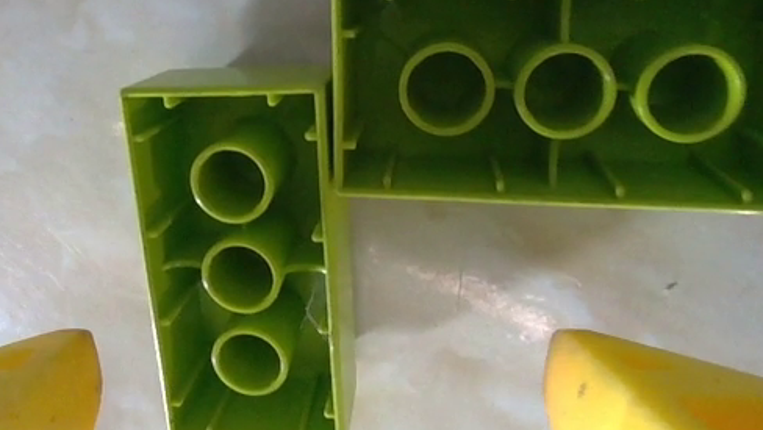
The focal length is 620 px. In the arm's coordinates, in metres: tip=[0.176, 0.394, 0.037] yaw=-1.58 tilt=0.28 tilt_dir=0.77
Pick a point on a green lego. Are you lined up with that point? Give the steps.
Green lego: pixel (585, 89)
Spot straight below the gripper: (334, 326)
Gap right in the picture ≈ 0.037 m
Gap up in the picture ≈ 0.039 m
Picture right, in the arm's axes = (cos(yaw), sin(yaw)) = (cos(-1.58), sin(-1.58)) = (-0.009, -1.000)
Picture up, in the arm's axes = (-sin(yaw), cos(yaw)) = (1.000, -0.009)
Move = gap right · picture right + gap up · picture up = 0.037 · (-0.009, -1.000) + 0.039 · (1.000, -0.009) = (0.039, -0.037) m
Goal = tip + move = (0.176, 0.394) + (0.039, -0.037) = (0.215, 0.357) m
Length of the move = √(0.039² + (-0.037)²) = 0.054 m
Lined up (within 0.02 m)? 0.054 ≥ 0.02, so no
